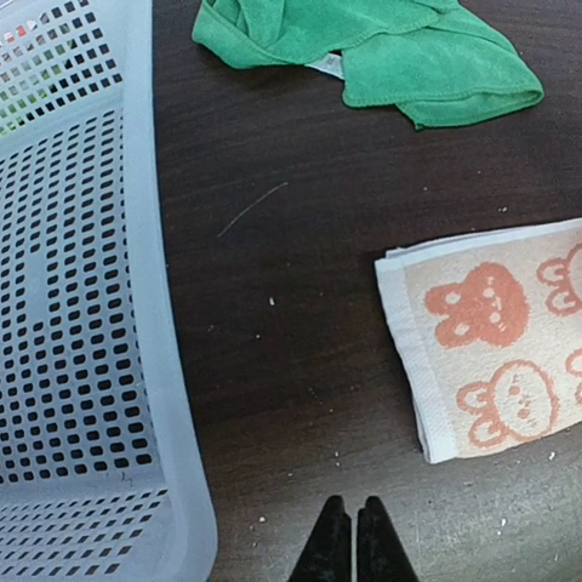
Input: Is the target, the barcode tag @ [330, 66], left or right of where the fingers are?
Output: left
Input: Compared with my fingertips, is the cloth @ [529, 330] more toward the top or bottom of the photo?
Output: top
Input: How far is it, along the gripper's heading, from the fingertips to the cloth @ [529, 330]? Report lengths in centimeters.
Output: 14.1 cm
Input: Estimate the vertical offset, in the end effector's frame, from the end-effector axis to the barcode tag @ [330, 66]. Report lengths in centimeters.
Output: up 13.6 cm
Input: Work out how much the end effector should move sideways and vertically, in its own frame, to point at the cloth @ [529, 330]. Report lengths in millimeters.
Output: right 106 mm / down 23 mm
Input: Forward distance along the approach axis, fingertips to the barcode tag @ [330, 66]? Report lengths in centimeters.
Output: 25.3 cm
